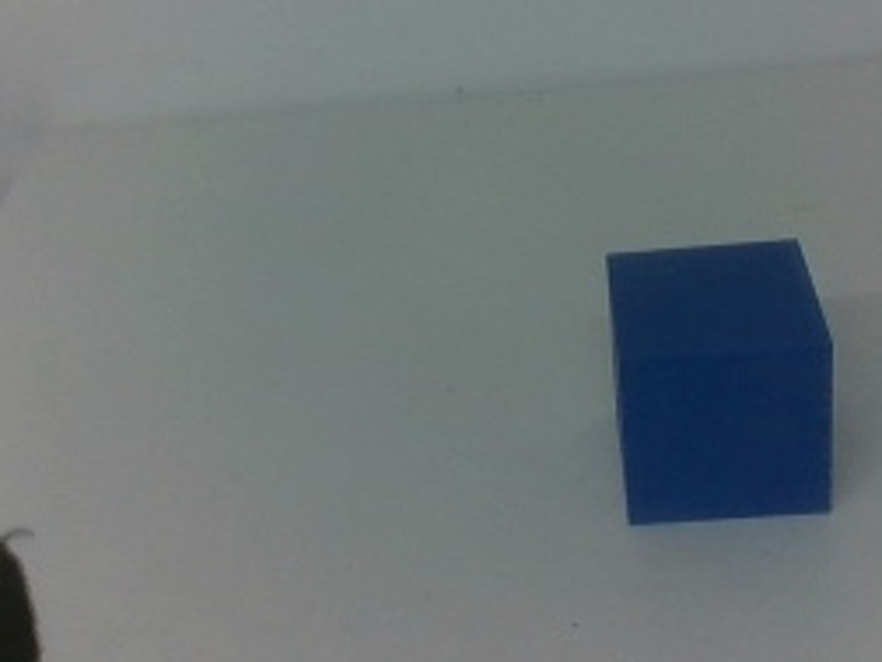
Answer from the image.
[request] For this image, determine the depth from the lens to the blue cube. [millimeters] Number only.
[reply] 371
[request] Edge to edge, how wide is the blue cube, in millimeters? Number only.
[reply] 50
